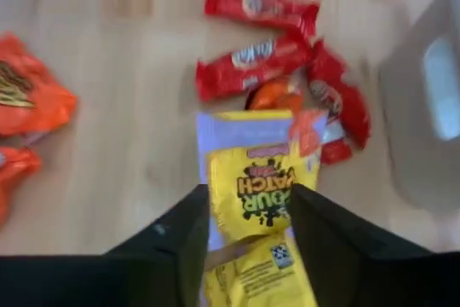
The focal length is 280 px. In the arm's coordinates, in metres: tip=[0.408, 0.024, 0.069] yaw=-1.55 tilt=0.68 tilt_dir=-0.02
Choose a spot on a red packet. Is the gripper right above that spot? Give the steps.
Red packet: at (270, 59)
Spot straight below the gripper: (242, 216)
Gap right in the image ~ 0.019 m
Gap up in the image ~ 0.108 m
Image right, in the arm's axes = (cos(yaw), sin(yaw)) = (cos(-1.55), sin(-1.55)) = (0.021, -1.000)
Image up, in the arm's axes = (-sin(yaw), cos(yaw)) = (1.000, 0.021)
Move = gap right * image right + gap up * image up = 0.019 * (0.021, -1.000) + 0.108 * (1.000, 0.021) = (0.108, -0.017) m
New position = tip + move = (0.408, 0.024) + (0.108, -0.017) = (0.516, 0.007) m
Length of the move = sqrt(0.108**2 + (-0.017)**2) = 0.109 m
Lined up (within 0.02 m)? 0.109 >= 0.02, so no
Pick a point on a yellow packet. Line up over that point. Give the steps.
Yellow packet: at (261, 280)
Spot straight below the gripper: (242, 216)
Gap right in the image ~ 0.008 m
Gap up in the image ~ -0.037 m
Image right, in the arm's axes = (cos(yaw), sin(yaw)) = (cos(-1.55), sin(-1.55)) = (0.021, -1.000)
Image up, in the arm's axes = (-sin(yaw), cos(yaw)) = (1.000, 0.021)
Move = gap right * image right + gap up * image up = 0.008 * (0.021, -1.000) + (-0.037) * (1.000, 0.021) = (-0.037, -0.009) m
New position = tip + move = (0.408, 0.024) + (-0.037, -0.009) = (0.371, 0.015) m
Length of the move = sqrt((-0.037)**2 + (-0.009)**2) = 0.038 m
Lined up already (within 0.02 m)? 0.038 >= 0.02, so no
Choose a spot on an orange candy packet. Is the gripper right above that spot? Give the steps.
Orange candy packet: at (8, 85)
Spot straight below the gripper: (242, 216)
Gap right in the image ~ -0.148 m
Gap up in the image ~ 0.075 m
Image right, in the arm's axes = (cos(yaw), sin(yaw)) = (cos(-1.55), sin(-1.55)) = (0.021, -1.000)
Image up, in the arm's axes = (-sin(yaw), cos(yaw)) = (1.000, 0.021)
Move = gap right * image right + gap up * image up = -0.148 * (0.021, -1.000) + 0.075 * (1.000, 0.021) = (0.072, 0.150) m
New position = tip + move = (0.408, 0.024) + (0.072, 0.150) = (0.480, 0.174) m
Length of the move = sqrt(0.072**2 + 0.150**2) = 0.166 m
Lined up (within 0.02 m)? 0.166 >= 0.02, so no
